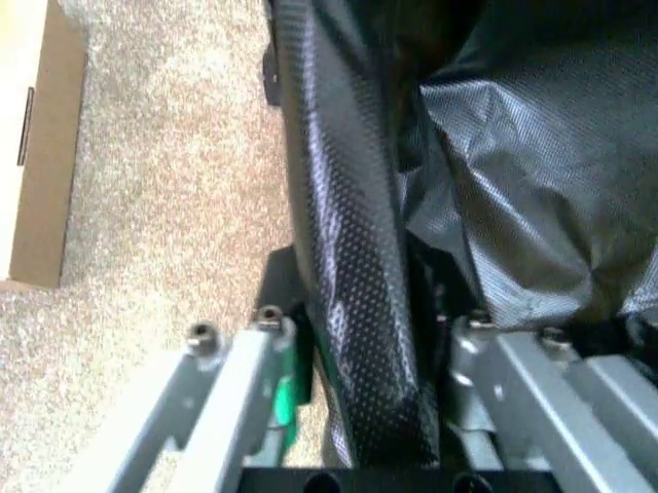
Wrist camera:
what is distance of the spot at pixel (269,126) to the camera
Options: 0.36 m | 0.19 m
0.36 m

please estimate depth for the spot at pixel (280,218)
Options: 0.68 m | 0.34 m
0.34 m

I'd like to know the distance between the spot at pixel (133,22) and the spot at pixel (129,278).
Options: 0.21 m | 0.14 m
0.21 m

How far are the spot at pixel (269,126) and the spot at pixel (177,138) from each other?
Options: 0.16 m | 0.10 m
0.10 m

What depth does the camera see the spot at pixel (133,22) at?
Options: 0.08 m | 0.04 m | 0.35 m | 0.17 m
0.35 m

Where along the depth axis is the spot at pixel (129,278), counting from the camera?
Options: 0.46 m | 0.69 m | 0.21 m | 0.31 m
0.31 m

Where along the depth axis is the spot at pixel (177,138), counting from the camera?
Options: 1.38 m | 0.34 m | 0.69 m
0.34 m

